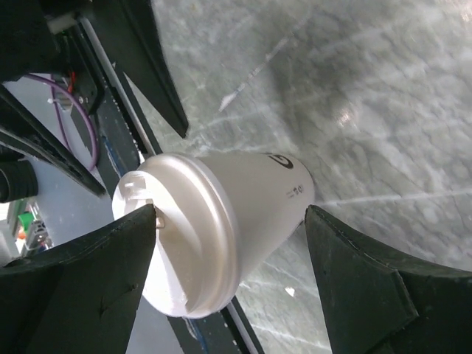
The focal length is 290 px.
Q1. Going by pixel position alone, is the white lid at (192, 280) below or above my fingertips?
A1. In the photo, the white lid at (192, 280) is below the fingertips.

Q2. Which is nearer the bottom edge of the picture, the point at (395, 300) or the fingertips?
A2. The point at (395, 300) is closer to the bottom edge than the fingertips.

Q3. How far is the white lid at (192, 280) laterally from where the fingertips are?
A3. Maybe 1.6 cm left.

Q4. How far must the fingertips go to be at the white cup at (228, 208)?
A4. That's about 1.9 cm.

